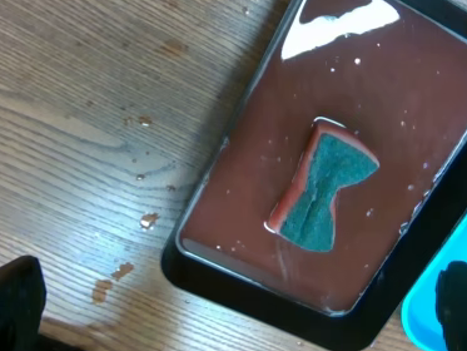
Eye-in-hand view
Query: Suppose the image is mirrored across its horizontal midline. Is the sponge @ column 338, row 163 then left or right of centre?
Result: Right.
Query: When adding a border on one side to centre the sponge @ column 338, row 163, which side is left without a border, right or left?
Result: Left.
